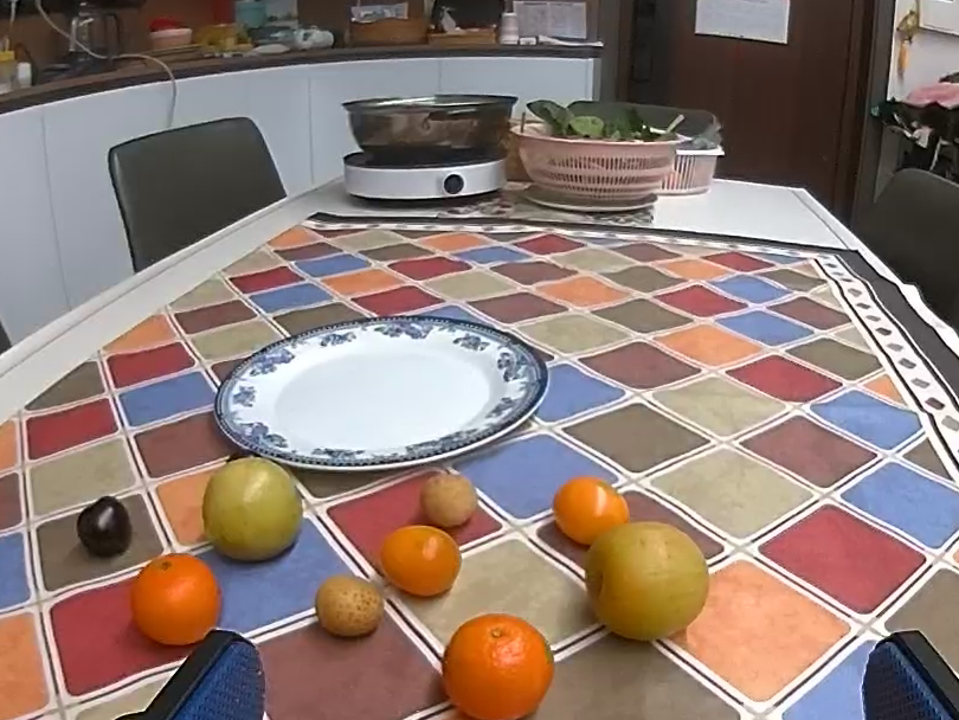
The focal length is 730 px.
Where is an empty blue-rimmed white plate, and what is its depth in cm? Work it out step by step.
Location: (381, 434)
Edge pixels: (212, 413), (547, 378)
Size in the image = sqrt((547 - 212)^2 + (413 - 378)^2) = 337 px
Real size: about 21.5 cm
Distance from the camera = focal length * real size / size in the image = 730 * 21.5 / 337 = 46.6 cm
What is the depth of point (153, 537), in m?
0.33
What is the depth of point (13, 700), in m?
0.22
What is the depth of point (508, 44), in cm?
208.4
